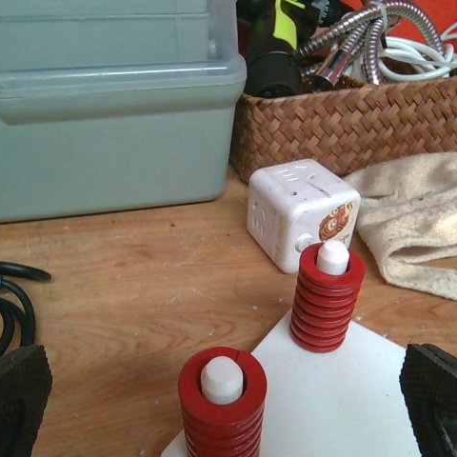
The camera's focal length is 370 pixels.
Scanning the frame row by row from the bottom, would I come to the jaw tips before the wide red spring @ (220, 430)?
nope
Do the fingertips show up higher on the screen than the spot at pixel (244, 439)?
yep
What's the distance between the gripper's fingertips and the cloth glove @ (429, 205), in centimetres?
approximately 22.5 cm
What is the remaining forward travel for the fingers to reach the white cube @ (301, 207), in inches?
approximately 5.5 in
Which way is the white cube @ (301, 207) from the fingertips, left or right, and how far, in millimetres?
right 46 mm
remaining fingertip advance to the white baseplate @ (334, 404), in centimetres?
approximately 4.9 cm
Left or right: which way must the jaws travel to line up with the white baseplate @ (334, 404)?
right
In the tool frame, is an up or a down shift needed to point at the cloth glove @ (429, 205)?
down
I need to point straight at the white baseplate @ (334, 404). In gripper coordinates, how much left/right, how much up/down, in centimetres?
right 5.1 cm; down 7.4 cm
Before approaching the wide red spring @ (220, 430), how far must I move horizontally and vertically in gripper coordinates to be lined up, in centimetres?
left 0.1 cm; down 3.4 cm
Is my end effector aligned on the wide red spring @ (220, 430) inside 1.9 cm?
nope
